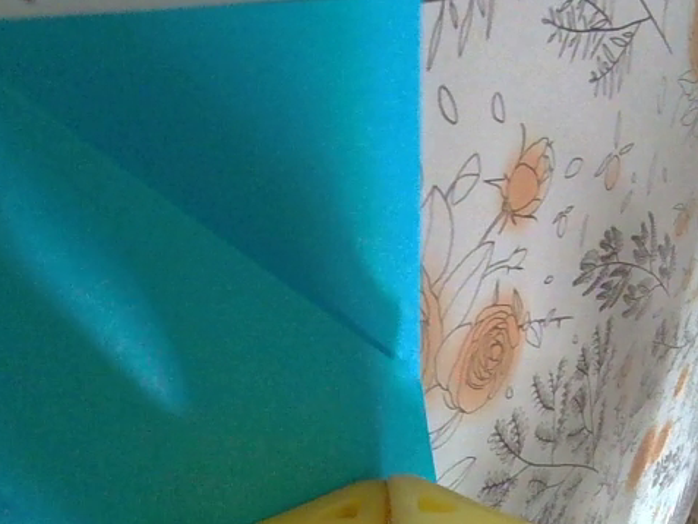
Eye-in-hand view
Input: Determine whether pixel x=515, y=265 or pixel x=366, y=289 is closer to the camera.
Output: pixel x=366, y=289
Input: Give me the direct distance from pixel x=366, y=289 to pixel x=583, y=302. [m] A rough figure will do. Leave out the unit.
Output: 0.10
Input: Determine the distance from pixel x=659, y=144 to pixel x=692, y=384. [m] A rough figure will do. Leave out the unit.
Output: 0.24
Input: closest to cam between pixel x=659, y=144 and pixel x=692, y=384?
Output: pixel x=659, y=144
